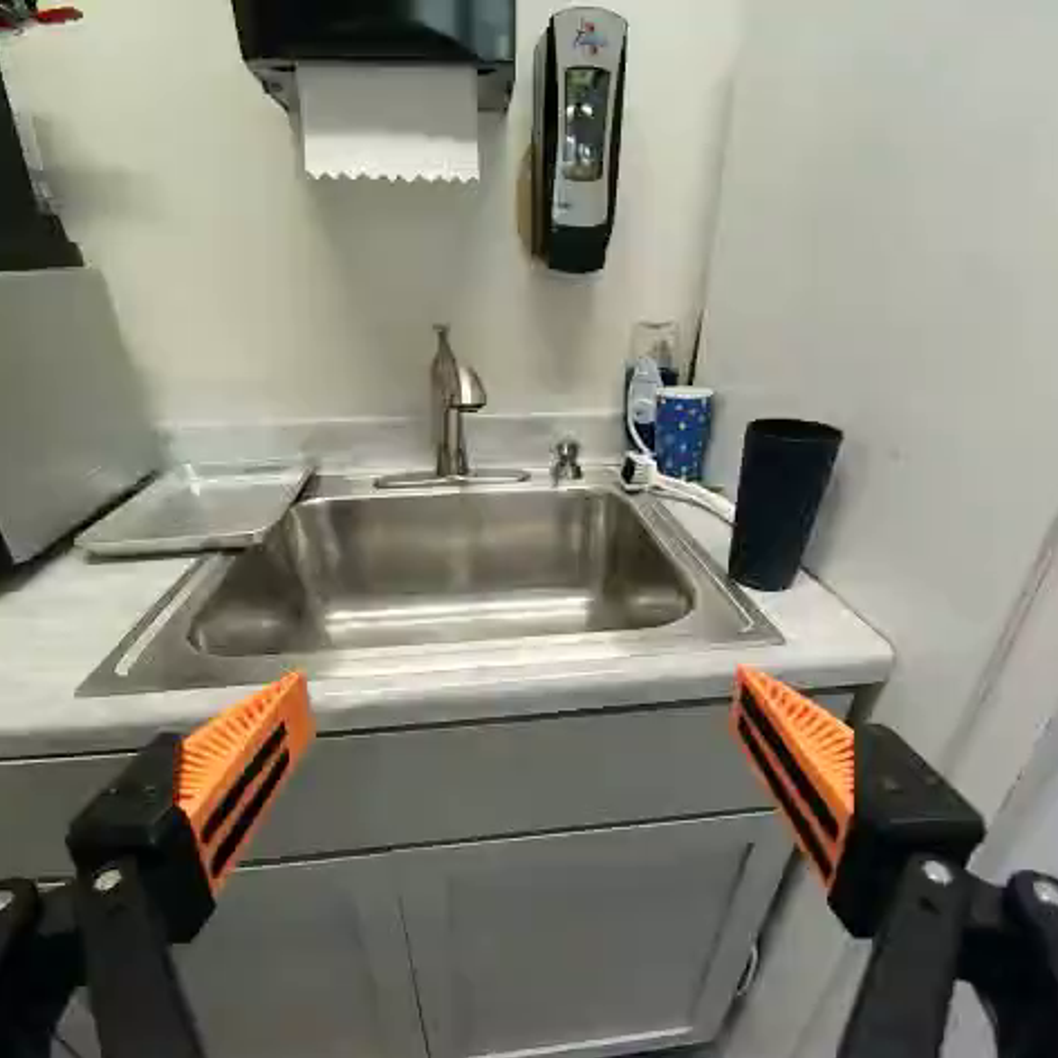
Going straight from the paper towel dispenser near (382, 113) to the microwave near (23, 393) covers 0.525 m.
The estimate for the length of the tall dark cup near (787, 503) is 0.183 m.
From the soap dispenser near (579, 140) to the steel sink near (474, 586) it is 0.662 m.
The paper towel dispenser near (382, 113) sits 0.613 m from the camera.
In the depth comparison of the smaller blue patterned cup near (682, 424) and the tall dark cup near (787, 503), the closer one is the tall dark cup.
